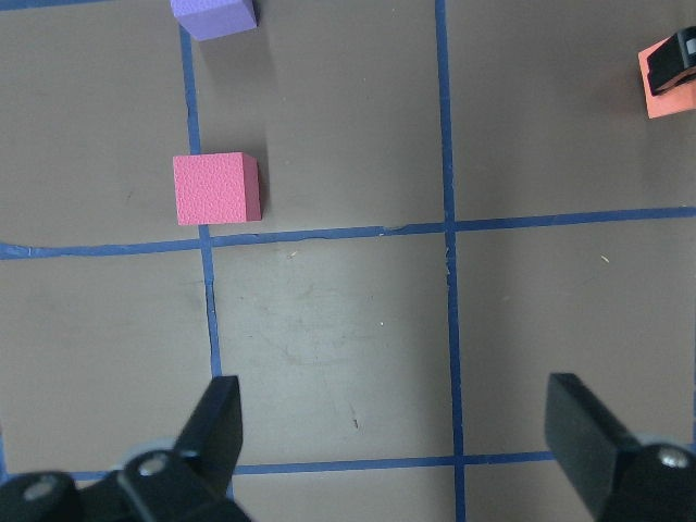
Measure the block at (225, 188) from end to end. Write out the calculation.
Actual size ≈ 7.3 cm
Endpoints: (176, 191), (258, 186)
Size in pixels = √((258 − 176)² + (191 − 186)²) = 82 px
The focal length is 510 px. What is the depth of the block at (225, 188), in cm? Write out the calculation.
Distance from the camera = focal length × actual size ÷ size in pixels = 510 × 7.3 ÷ 82 = 45.4 cm
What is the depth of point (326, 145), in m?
0.48
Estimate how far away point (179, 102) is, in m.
0.48
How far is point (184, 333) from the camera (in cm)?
50.7
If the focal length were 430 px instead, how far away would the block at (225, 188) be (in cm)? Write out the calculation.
Distance from the camera = focal length × actual size ÷ size in pixels = 430 × 7.3 ÷ 82 = 38.3 cm
